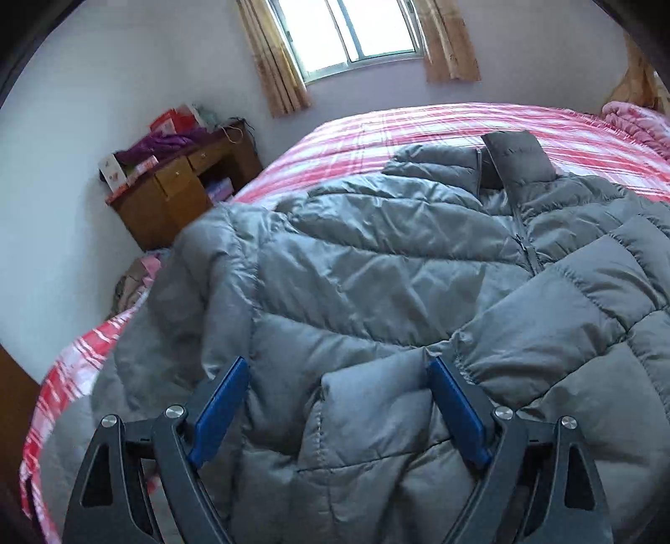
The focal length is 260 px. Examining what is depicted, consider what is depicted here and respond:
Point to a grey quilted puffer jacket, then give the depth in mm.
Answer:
(377, 268), 162 mm

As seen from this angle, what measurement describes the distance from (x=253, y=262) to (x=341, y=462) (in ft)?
0.46

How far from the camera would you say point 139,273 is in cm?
120.7

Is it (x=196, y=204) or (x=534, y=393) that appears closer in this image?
(x=534, y=393)

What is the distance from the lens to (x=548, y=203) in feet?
0.56

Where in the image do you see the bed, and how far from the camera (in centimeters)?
[418, 125], 57.7 centimeters

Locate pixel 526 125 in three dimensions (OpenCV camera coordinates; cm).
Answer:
(50.3, -43.5, 44.5)

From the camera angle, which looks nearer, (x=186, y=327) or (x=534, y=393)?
(x=534, y=393)

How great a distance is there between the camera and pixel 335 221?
0.644ft

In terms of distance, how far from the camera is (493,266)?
5.75 inches

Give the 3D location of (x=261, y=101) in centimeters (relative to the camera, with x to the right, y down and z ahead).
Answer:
(-62.2, -154.5, 166.2)

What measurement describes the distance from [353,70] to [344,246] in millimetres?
2033

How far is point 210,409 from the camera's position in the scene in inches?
2.83

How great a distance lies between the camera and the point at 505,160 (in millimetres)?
206

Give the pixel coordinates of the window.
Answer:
[347, 29]

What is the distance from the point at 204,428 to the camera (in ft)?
0.21

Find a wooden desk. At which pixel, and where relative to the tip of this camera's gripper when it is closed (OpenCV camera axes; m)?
(176,193), offset (-0.927, -0.585, 1.078)

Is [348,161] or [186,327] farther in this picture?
[348,161]

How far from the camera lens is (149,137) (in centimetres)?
112.5

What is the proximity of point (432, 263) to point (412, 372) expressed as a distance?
80 mm

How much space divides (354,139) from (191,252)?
0.56m
